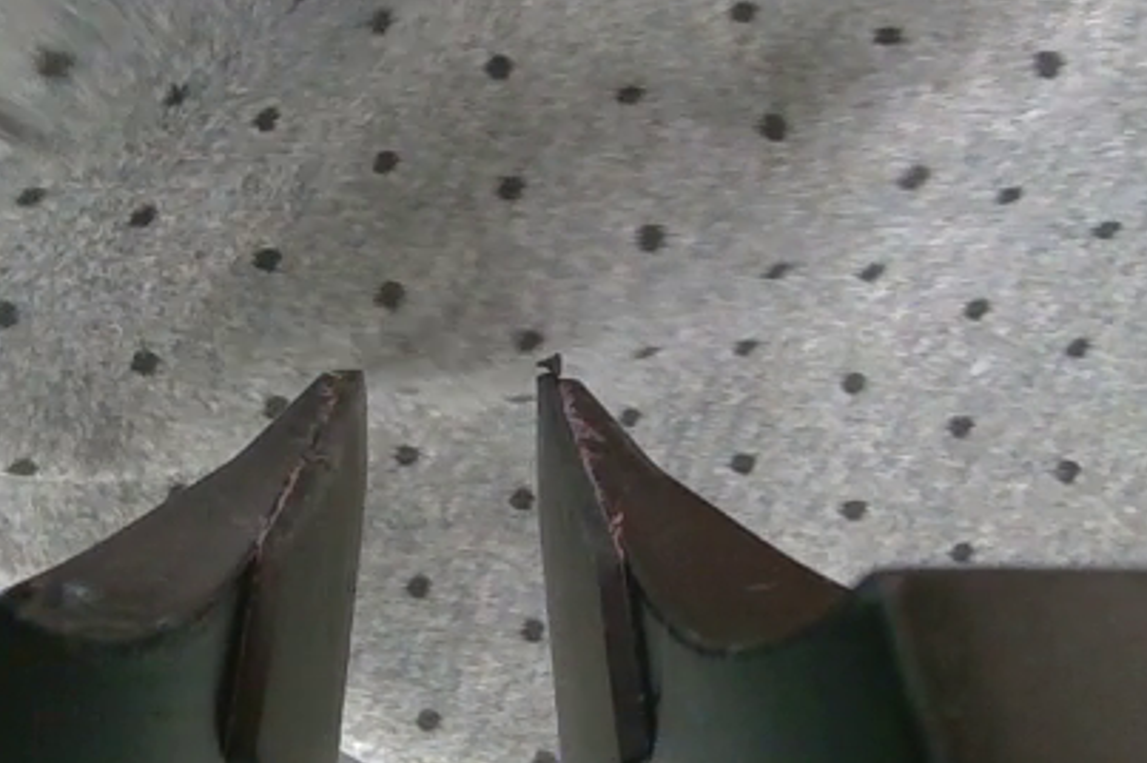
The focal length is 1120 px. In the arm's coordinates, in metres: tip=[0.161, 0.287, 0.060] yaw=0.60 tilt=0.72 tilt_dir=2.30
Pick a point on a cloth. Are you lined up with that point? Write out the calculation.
Cloth: at (112, 15)
Going straight down, the gripper lands at: (467, 369)
Error right in the picture ≈ -0.046 m
Error up in the picture ≈ 0.052 m
Picture right, in the arm's axes = (cos(yaw), sin(yaw)) = (cos(0.60), sin(0.60)) = (0.825, 0.565)
Picture up, in the arm's axes = (-sin(yaw), cos(yaw)) = (-0.565, 0.825)
Move = error right * picture right + error up * picture up = -0.046 * (0.825, 0.565) + 0.052 * (-0.565, 0.825) = (-0.067, 0.017) m
Goal = tip + move = (0.161, 0.287) + (-0.067, 0.017) = (0.094, 0.304) m
Distance to move = sqrt((-0.067)^2 + 0.017^2) = 0.069 m
Lined up (within 0.02 m)? 0.069 >= 0.02, so no
